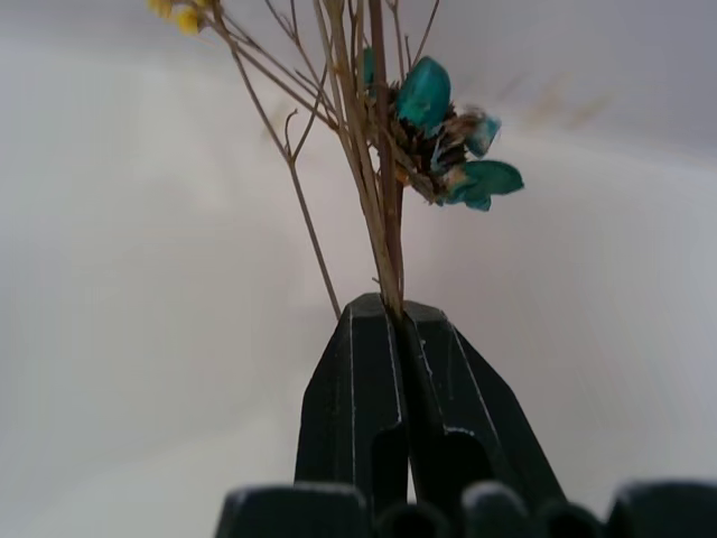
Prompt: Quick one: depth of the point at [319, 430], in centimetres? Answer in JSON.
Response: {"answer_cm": 6.3}

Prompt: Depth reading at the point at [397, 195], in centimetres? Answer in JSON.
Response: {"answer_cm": 9.8}

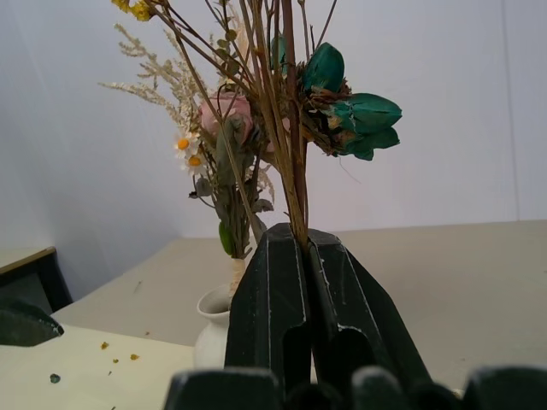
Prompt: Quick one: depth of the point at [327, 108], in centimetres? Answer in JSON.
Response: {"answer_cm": 9.9}

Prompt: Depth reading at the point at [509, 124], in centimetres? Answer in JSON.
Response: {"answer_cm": 52.9}

